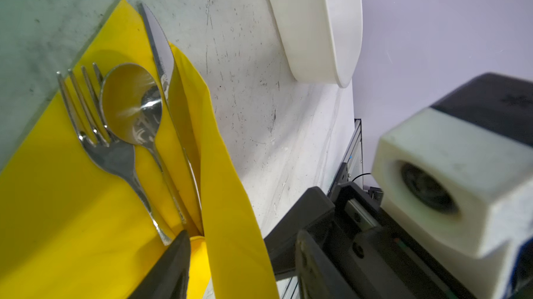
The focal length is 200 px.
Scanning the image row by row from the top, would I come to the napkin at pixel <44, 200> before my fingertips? yes
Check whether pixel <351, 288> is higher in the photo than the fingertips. no
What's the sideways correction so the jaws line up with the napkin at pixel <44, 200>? 3.8 in left
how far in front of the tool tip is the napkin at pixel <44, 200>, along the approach 0.4 in
